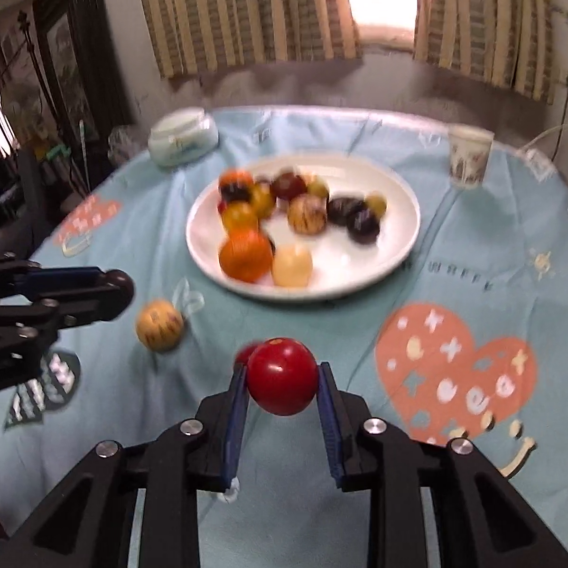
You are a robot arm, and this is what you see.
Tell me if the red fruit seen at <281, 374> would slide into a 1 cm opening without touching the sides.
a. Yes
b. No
b
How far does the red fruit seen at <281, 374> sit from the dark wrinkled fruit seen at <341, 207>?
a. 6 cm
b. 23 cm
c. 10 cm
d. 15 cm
b
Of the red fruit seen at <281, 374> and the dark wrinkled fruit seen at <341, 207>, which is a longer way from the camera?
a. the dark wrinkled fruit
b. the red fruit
a
